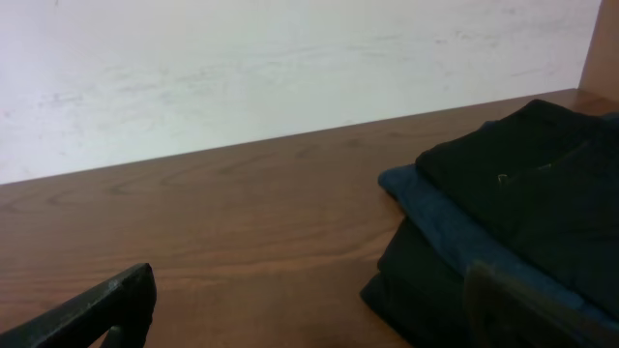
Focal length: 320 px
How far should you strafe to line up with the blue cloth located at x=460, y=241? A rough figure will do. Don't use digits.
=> fourteen centimetres to the right
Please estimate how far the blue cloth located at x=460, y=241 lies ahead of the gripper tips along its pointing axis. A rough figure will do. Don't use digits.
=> sixteen centimetres
